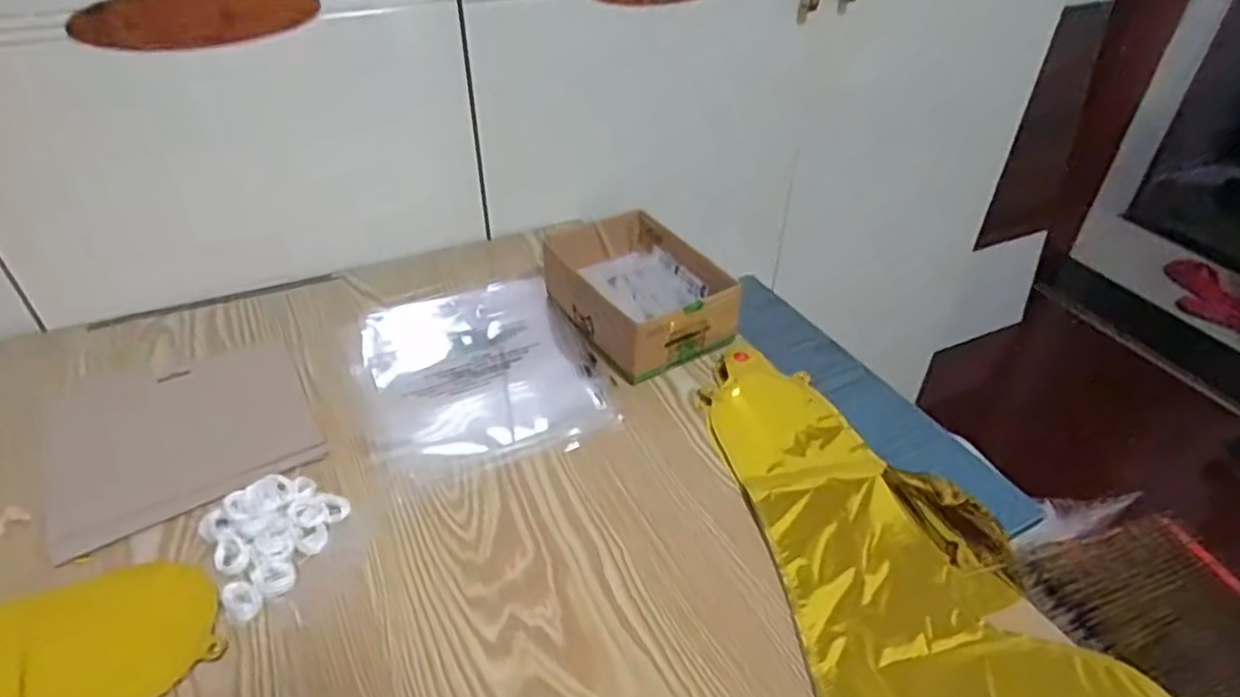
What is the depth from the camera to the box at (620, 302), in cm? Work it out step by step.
Opposite edges: (553, 231), (715, 350)
Physical size parallel to the image plane ≈ 20.2 cm
Size in pixels = √((715 - 553)² + (350 - 231)²) = 201 px
Focal length ≈ 690 px
Depth = focal length · physical size / size in pixels = 690 · 20.2 / 201 = 69.3 cm
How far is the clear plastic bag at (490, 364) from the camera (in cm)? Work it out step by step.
Opposite edges: (368, 437), (602, 382)
Physical size parallel to the image plane ≈ 22.7 cm
Size in pixels = √((602 - 368)² + (437 - 382)²) = 240 px
Depth = focal length · physical size / size in pixels = 690 · 22.7 / 240 = 65.3 cm
